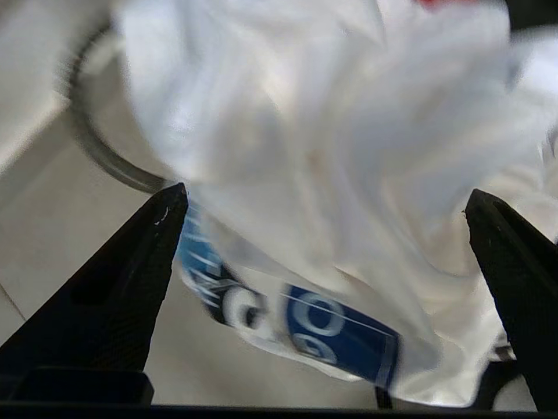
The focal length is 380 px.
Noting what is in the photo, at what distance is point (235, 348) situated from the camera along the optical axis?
634 millimetres

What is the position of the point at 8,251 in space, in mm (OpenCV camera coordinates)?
(-493, 76, 705)

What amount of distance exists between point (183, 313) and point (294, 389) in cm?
22.5

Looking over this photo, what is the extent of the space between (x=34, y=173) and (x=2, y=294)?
25.2 cm

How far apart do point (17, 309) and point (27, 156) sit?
12.09 inches

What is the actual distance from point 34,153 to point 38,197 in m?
0.103

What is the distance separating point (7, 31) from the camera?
409mm

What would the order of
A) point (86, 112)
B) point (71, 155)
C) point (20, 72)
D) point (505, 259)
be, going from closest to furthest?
1. point (505, 259)
2. point (86, 112)
3. point (20, 72)
4. point (71, 155)

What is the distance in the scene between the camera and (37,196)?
2.224 feet

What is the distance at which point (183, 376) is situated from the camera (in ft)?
2.161

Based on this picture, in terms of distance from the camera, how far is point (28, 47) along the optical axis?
0.448 m

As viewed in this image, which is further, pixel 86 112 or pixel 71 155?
pixel 71 155

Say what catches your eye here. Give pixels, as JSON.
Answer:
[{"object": "garment", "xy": [329, 146]}]

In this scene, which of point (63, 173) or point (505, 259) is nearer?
point (505, 259)

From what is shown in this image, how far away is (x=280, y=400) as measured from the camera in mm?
620

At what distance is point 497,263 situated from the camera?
0.351ft

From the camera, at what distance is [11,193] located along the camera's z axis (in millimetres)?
659

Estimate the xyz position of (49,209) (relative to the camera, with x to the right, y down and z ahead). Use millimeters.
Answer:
(-402, -1, 677)
